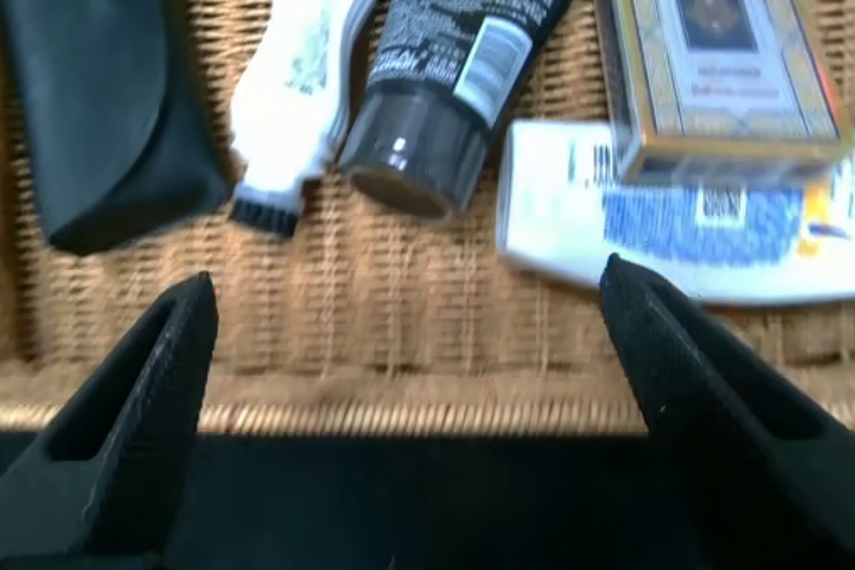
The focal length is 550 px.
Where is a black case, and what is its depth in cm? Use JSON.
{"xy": [96, 117], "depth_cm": 20.2}
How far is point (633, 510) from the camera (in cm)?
22.2
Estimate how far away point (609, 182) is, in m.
0.180
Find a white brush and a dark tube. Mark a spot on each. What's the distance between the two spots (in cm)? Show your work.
White brush: pixel (290, 102), depth: about 20.6 cm
Dark tube: pixel (444, 93), depth: about 18.1 cm
Offset across the image: about 5.5 cm
Depth offset = 20.6 - 18.1 = 2.5 cm
Distance = sqrt(offset across the image^2 + depth offset^2) = sqrt(5.5^2 + 2.5^2) = 6.0 cm
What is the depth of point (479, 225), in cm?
22.5
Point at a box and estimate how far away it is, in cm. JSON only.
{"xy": [720, 76], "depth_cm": 16.5}
